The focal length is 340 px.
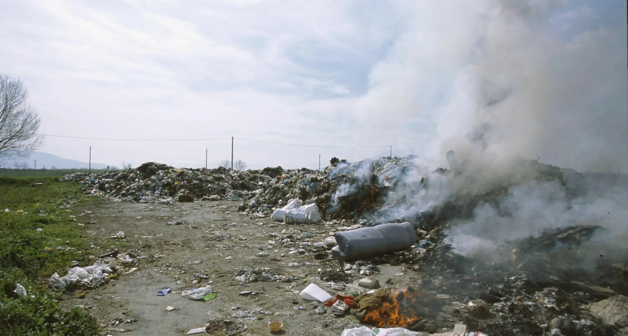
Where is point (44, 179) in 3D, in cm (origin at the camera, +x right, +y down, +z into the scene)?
(-1901, 80, 2380)

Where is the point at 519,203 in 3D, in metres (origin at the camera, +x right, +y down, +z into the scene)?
(4.13, 0.72, 6.80)

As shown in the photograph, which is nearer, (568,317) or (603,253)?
(568,317)

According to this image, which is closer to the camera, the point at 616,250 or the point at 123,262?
the point at 616,250

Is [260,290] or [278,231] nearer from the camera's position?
[260,290]

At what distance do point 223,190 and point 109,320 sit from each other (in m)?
15.2

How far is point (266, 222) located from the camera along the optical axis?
35.1 ft

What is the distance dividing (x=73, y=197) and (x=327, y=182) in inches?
505

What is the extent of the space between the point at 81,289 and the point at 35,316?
6.02 ft

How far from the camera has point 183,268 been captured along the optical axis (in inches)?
238

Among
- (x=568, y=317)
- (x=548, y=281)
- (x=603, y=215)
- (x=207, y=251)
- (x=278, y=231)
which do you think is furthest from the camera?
(x=278, y=231)

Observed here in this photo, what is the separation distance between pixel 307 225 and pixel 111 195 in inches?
521

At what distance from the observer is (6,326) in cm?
302

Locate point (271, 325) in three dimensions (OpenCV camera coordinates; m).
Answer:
(-0.47, 1.75, 3.75)

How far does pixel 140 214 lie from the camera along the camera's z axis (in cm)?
1211

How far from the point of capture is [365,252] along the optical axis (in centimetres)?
631

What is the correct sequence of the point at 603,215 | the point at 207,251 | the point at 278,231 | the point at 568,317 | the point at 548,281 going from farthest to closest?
the point at 278,231 → the point at 207,251 → the point at 603,215 → the point at 548,281 → the point at 568,317

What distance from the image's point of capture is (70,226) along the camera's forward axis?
349 inches

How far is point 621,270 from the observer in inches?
167

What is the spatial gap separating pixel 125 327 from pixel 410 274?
14.0 feet

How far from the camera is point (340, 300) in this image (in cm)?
431

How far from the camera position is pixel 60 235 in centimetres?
764

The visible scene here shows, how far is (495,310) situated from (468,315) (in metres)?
0.43
